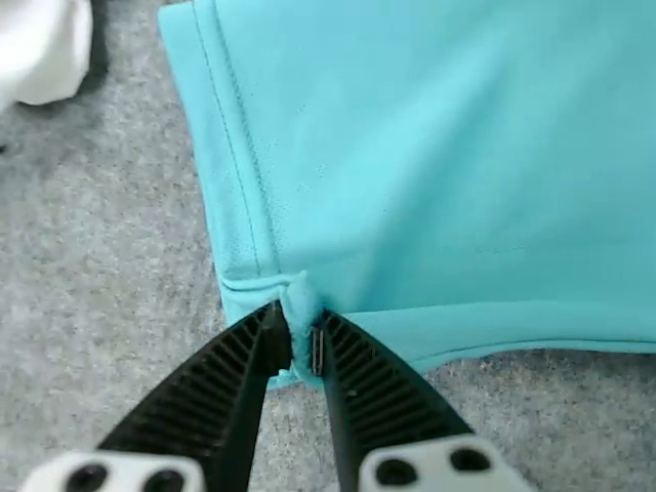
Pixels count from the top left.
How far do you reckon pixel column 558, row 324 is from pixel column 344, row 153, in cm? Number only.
8.6

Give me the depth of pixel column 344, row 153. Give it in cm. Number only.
15.1

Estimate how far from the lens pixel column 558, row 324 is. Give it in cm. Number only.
14.6

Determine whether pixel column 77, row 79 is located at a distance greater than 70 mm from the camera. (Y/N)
Y

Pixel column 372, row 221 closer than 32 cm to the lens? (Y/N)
Y

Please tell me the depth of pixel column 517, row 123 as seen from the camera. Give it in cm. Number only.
14.8

